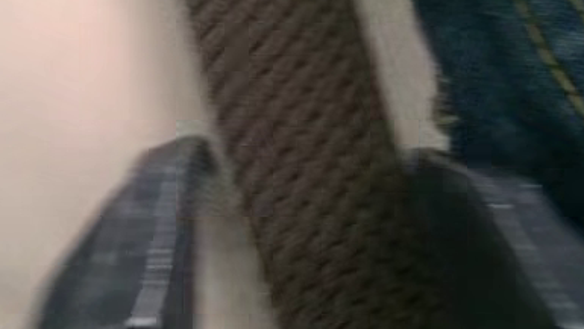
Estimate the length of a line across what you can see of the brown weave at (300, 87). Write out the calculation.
Real size ~ 2.6 cm
Opposite edges: (215, 112), (374, 66)
Apparent size = sqrt((374 - 215)**2 + (112 - 66)**2) = 166 px
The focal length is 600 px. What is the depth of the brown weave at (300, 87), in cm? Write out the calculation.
Depth = focal length * real size / apparent size = 600 * 2.6 / 166 = 9.4 cm
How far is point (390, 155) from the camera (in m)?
0.09
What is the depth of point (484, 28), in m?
0.09
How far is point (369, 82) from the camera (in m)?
0.10
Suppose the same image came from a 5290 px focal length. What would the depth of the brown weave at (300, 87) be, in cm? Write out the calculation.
Depth = focal length * real size / apparent size = 5290 * 2.6 / 166 = 82.9 cm
